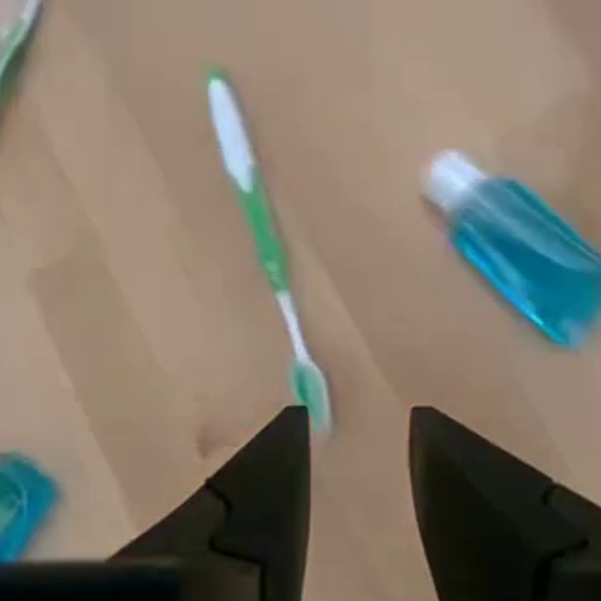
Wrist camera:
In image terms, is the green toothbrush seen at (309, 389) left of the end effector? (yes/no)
yes
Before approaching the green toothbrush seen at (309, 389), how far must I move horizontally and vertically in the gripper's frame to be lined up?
Shift 1.1 cm left and 6.3 cm down.
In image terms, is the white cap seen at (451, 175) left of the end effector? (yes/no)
no
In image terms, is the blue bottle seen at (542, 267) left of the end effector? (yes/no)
no
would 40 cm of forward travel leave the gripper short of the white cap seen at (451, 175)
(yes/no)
no
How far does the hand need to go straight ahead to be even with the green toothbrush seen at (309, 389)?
I'd say 14.4 cm.
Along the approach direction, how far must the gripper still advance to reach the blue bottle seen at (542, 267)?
I'd say 14.0 cm.
